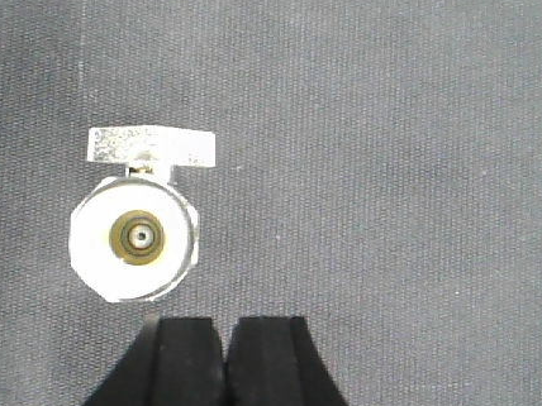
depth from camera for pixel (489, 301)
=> 29.3 cm, roughly.
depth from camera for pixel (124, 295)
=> 19.3 cm, roughly.
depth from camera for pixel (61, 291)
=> 27.0 cm, roughly.
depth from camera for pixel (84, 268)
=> 19.0 cm, roughly.
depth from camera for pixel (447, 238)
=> 29.1 cm, roughly.
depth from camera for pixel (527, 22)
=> 29.2 cm, roughly.
